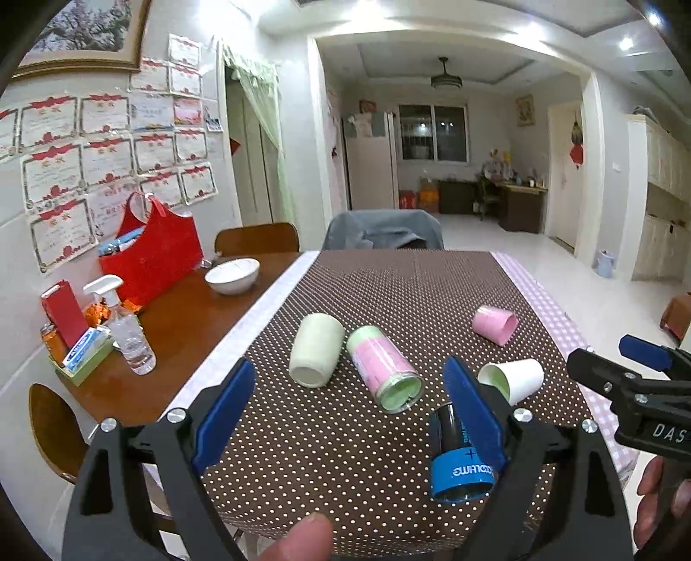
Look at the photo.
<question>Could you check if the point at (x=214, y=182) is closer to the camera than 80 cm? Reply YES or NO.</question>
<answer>NO</answer>
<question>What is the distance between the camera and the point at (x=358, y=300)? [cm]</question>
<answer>61.8 cm</answer>
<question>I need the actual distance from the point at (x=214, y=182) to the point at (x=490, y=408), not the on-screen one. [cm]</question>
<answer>162.4 cm</answer>
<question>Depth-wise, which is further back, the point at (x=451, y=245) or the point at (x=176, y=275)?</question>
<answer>the point at (x=451, y=245)</answer>
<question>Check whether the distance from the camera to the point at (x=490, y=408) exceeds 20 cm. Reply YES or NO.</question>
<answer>NO</answer>
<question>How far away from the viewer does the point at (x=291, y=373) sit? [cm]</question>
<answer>36.9 cm</answer>
